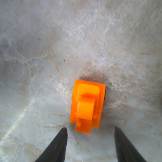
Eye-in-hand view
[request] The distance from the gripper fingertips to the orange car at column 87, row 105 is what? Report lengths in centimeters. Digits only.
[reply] 4.3
